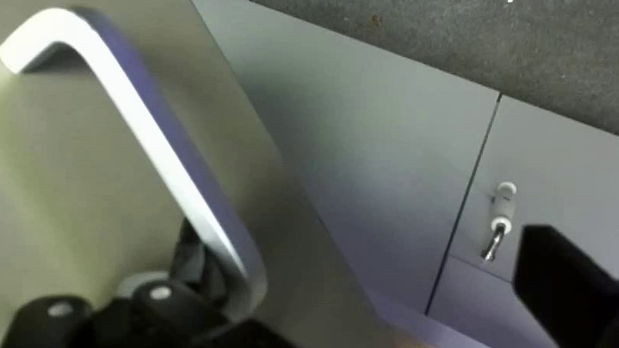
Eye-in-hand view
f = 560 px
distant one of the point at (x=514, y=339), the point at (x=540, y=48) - The point at (x=540, y=48)
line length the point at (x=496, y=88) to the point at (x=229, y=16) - 57.4 cm
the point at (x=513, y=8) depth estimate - 117.0 cm
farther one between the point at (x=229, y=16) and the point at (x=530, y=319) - The point at (x=229, y=16)
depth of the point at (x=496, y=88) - 123.1 cm
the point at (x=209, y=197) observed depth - 14.4 cm
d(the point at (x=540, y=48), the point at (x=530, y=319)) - 81.1 cm
